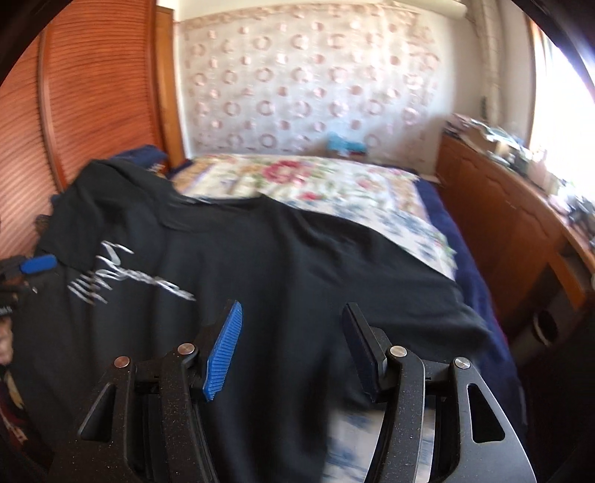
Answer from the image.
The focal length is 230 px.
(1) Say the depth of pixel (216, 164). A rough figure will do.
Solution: about 1.2 metres
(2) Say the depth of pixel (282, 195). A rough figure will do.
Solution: about 1.0 metres
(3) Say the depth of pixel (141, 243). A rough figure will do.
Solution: about 0.3 metres
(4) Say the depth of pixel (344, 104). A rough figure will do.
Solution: about 1.6 metres
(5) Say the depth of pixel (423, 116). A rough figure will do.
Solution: about 1.5 metres
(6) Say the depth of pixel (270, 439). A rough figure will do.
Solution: about 0.1 metres
